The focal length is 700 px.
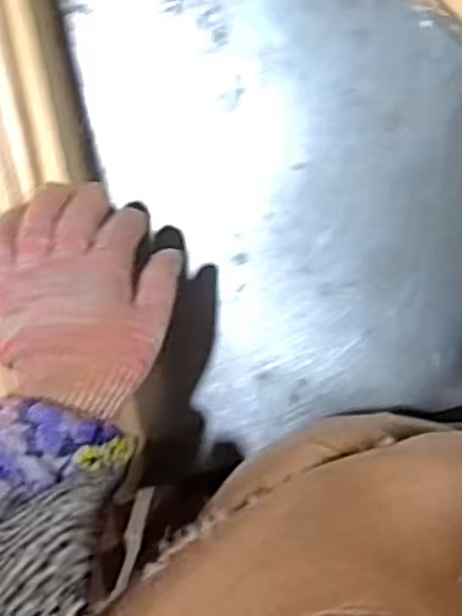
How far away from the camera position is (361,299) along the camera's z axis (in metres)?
0.587

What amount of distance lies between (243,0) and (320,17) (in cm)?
6.3

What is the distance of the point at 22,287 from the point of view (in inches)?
17.99

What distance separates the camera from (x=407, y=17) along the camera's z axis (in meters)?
0.544

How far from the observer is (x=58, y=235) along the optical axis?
0.467 metres

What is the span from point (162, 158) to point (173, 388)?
7.57 inches

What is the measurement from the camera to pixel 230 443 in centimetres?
60.6

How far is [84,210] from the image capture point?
481mm

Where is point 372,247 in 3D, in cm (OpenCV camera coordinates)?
(12.0, -5.2, 57.9)

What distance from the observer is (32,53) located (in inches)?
19.25

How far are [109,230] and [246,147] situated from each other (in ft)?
0.517

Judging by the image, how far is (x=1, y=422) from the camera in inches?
16.43

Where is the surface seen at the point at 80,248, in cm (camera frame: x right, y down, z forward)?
(-9.2, -4.0, 46.3)

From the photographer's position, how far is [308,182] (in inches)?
22.45

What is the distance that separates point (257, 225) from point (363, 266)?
0.096 m

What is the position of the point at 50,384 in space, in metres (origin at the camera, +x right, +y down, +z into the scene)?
(-0.102, 0.041, 0.443)
